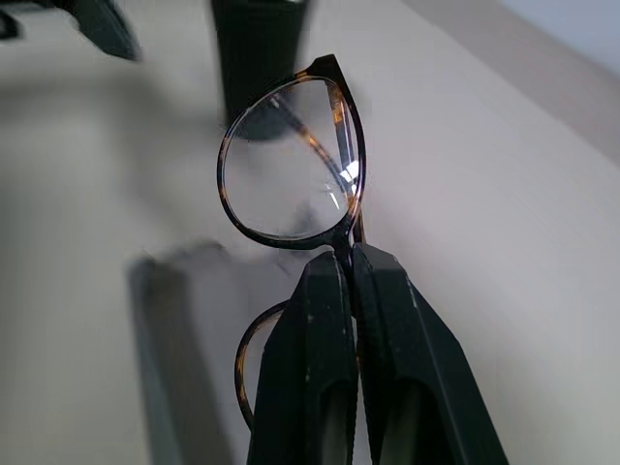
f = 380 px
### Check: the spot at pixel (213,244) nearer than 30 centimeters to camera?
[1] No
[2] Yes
[2]

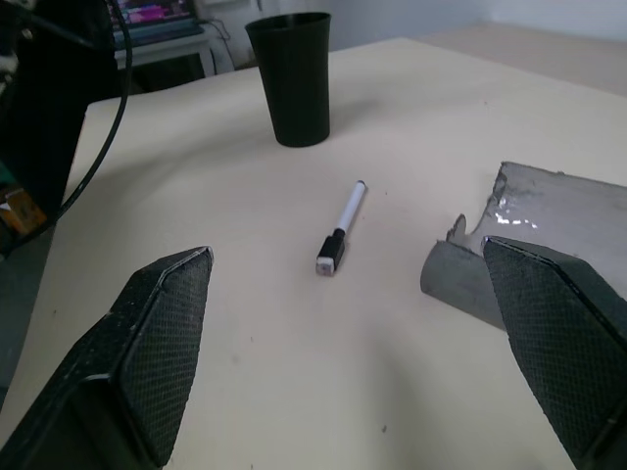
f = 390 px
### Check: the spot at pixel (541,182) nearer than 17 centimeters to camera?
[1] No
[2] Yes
[1]

